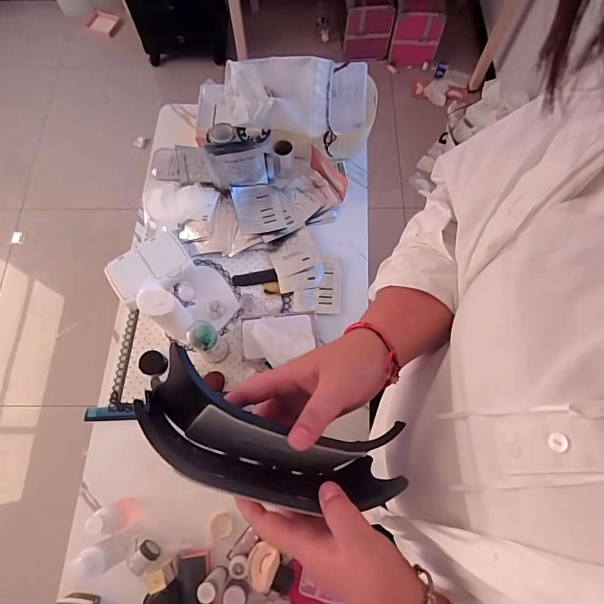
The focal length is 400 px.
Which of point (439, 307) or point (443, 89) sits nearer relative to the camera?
point (439, 307)

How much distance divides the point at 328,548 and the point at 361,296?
46.4cm

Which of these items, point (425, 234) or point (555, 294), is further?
point (425, 234)

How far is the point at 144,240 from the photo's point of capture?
74.2cm

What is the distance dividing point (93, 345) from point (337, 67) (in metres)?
1.314

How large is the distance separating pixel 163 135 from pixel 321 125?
1.113 feet

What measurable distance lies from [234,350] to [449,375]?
425 mm

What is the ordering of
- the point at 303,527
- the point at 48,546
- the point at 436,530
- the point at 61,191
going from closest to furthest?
the point at 436,530 → the point at 303,527 → the point at 48,546 → the point at 61,191

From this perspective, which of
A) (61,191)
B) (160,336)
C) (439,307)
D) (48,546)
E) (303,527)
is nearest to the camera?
(303,527)

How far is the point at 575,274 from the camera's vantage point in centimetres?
23.4

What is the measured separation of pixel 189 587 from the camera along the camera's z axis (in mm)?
564

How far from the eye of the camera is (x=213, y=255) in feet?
2.421

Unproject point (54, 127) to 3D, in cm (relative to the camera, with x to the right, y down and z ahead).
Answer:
(-104.6, -73.8, 168.9)

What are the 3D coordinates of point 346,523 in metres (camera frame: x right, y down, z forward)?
(0.032, 0.159, 0.287)

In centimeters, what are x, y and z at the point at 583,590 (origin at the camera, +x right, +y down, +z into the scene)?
(13.2, 13.5, 18.7)

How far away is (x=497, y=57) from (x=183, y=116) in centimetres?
148.4

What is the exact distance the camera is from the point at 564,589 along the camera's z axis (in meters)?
0.193

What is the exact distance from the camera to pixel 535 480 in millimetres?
222

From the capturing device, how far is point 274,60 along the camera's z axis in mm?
711

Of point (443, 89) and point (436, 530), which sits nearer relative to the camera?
point (436, 530)

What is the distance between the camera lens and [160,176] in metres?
0.799

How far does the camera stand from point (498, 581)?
221 millimetres

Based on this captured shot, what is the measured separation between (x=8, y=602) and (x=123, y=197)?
149.1 centimetres
